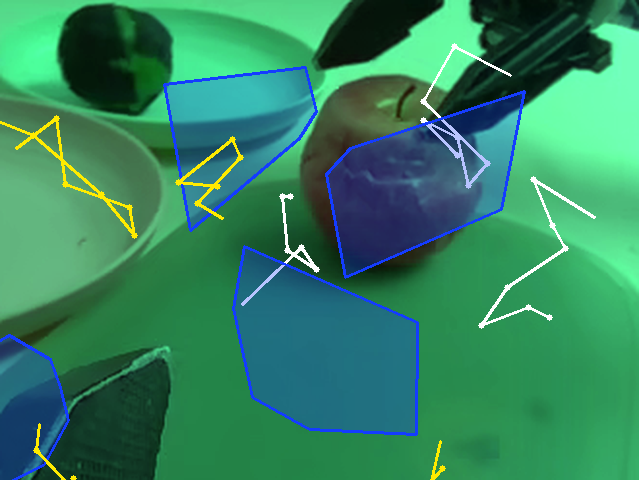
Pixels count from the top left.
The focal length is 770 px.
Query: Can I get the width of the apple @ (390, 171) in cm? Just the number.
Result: 7.3
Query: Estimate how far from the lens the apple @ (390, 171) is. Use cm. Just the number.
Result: 29.0
